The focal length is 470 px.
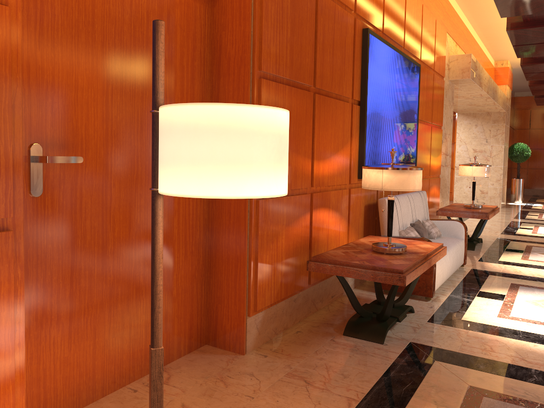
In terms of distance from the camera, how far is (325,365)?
3015mm

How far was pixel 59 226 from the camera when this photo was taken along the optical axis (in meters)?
2.29

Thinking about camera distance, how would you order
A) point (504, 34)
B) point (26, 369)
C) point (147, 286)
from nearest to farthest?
point (26, 369), point (147, 286), point (504, 34)

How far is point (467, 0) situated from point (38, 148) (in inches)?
328

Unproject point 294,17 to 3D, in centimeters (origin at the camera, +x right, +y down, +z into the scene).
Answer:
(16, -121, 340)

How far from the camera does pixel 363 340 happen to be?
3453 mm

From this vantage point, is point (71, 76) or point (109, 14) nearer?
point (71, 76)

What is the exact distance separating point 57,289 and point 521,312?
381 centimetres

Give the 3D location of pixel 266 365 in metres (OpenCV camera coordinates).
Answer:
(-0.03, 1.15, 3.00)

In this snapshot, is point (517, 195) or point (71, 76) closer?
point (71, 76)

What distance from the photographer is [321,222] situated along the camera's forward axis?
3.96 m

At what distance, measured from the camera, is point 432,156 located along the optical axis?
23.9 ft

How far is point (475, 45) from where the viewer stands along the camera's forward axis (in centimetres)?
1038

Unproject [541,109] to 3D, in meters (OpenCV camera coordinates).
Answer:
(10.75, -3.02, 18.81)

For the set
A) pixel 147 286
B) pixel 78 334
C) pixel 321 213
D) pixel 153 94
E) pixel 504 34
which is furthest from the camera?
pixel 504 34

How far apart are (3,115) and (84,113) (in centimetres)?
72

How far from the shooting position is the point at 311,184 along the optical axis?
12.5ft

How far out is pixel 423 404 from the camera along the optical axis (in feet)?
8.43

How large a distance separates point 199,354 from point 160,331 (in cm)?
210

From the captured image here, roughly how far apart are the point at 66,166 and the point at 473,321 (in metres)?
3.36

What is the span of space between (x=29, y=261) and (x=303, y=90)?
2221 mm

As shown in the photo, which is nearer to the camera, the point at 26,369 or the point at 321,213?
the point at 26,369

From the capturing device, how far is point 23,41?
2092mm
